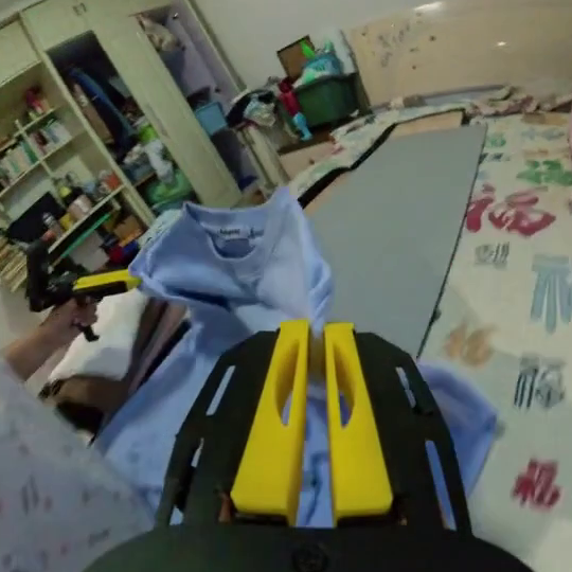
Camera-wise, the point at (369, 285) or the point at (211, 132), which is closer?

The point at (369, 285)

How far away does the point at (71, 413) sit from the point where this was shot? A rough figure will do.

2 feet

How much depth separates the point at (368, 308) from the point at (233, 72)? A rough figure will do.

8 feet

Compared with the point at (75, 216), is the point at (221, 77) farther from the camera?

Yes

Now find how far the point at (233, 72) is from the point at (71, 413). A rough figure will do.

12 feet

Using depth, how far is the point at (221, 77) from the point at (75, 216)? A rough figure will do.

7 feet

